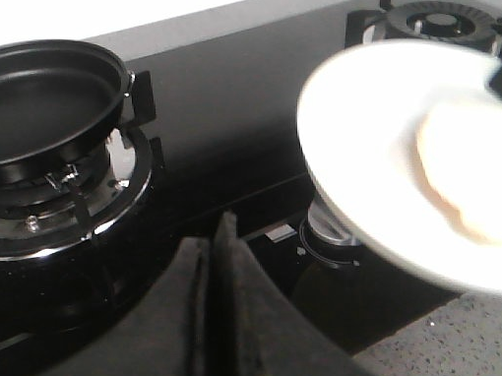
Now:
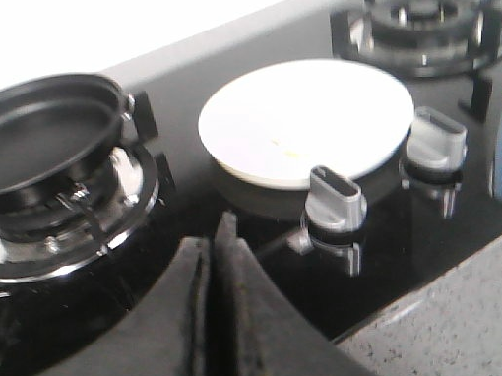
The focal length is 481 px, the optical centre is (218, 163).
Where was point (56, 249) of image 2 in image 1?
[36, 229]
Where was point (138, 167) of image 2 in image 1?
[131, 150]
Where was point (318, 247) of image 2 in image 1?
[314, 257]
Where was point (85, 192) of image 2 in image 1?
[75, 174]
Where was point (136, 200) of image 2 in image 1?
[127, 185]
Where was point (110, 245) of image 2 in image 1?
[96, 231]
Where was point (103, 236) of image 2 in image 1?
[90, 221]
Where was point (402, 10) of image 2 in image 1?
[418, 19]
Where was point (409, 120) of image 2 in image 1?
hidden
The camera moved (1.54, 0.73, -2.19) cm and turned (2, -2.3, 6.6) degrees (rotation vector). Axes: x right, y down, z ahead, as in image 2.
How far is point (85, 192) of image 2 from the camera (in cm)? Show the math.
Same point in image 1: (75, 174)
Lens distortion: small
With the camera's turn undone = (75, 174) rotated by (-2, 2.3, -6.6) degrees = (99, 206)
Parallax in x = 99 - 85 = 14 px
Pixels from centre = 99 - 218 = -119 px
Depth = (focal length * move right - pixels from centre * move ahead) / parallax = (481 * 1.54 - (-119) * (-2.19)) / 14 = (740.74 - 260.61) / 14 = 480.13 / 14 = 34.3 cm
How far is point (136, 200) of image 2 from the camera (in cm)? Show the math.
Same point in image 1: (127, 185)
Lens distortion: small
With the camera's turn undone = (127, 185) rotated by (-2, 2.3, -6.6) degrees = (151, 211)
Parallax in x = 151 - 136 = 15 px
Pixels from centre = 151 - 218 = -67 px
Depth = (focal length * move right - pixels from centre * move ahead) / parallax = (481 * 1.54 - (-67) * (-2.19)) / 15 = (740.74 - 146.73) / 15 = 594.01 / 15 = 39.6 cm
